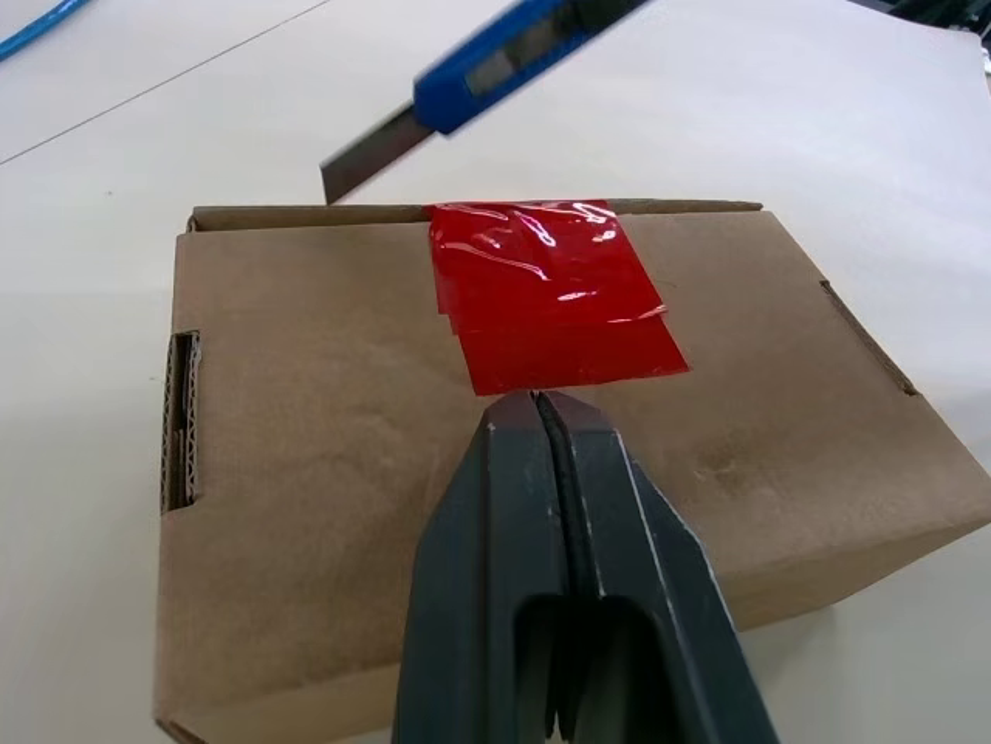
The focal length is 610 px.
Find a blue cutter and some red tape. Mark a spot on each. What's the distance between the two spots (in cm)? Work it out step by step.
Blue cutter: at (538, 31), depth: about 11.3 cm
Red tape: at (548, 298), depth: about 12.7 cm
Gap across the image: about 4.8 cm
Depth gap = 12.7 - 11.3 = 1.4 cm
Distance = sqrt(gap across the image^2 + depth gap^2) = sqrt(4.8^2 + 1.4^2) = 5.0 cm
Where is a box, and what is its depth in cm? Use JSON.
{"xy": [325, 409], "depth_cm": 10.2}
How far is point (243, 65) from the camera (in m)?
0.294
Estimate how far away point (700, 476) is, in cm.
10.7
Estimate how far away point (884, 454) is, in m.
0.115
